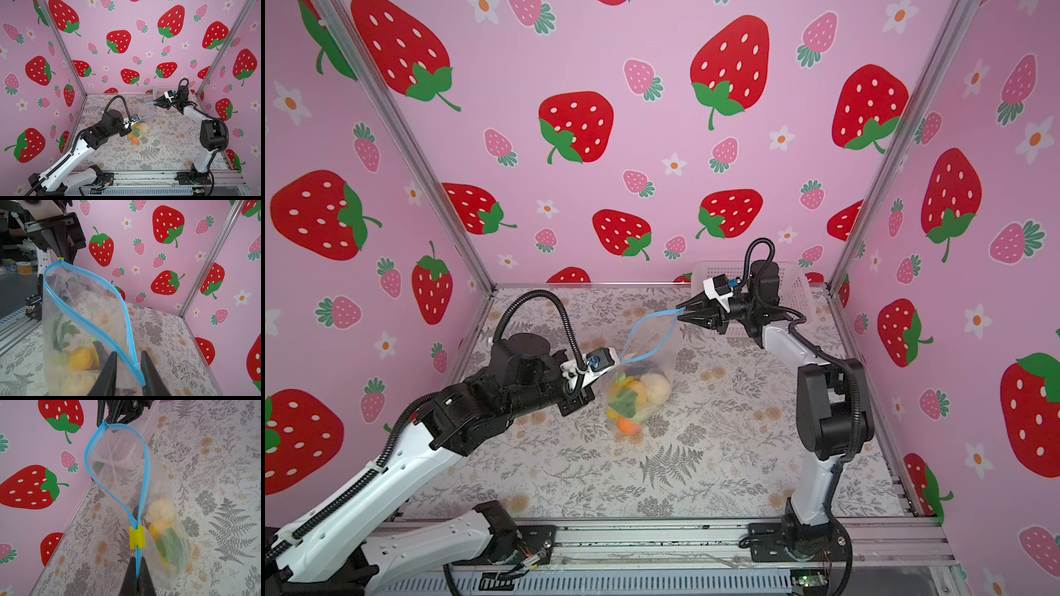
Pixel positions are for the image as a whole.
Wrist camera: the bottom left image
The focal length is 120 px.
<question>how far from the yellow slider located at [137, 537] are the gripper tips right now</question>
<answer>Around 0.029 metres</answer>
